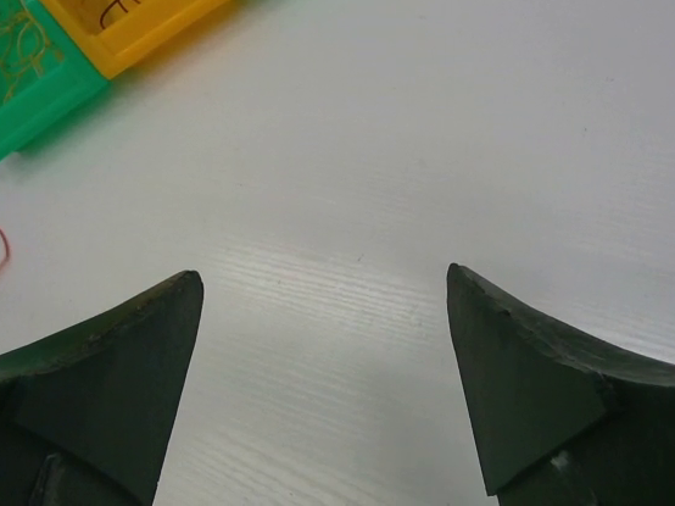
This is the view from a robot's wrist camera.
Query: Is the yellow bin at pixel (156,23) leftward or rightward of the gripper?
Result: left
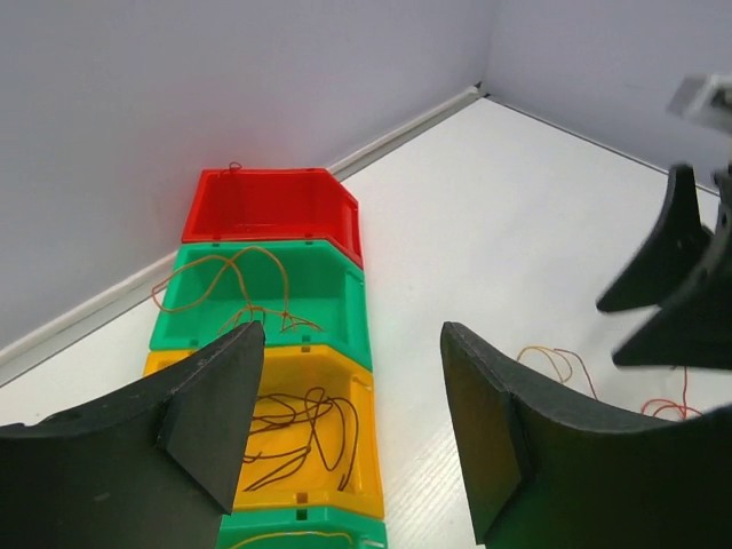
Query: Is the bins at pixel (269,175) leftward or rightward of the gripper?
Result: left
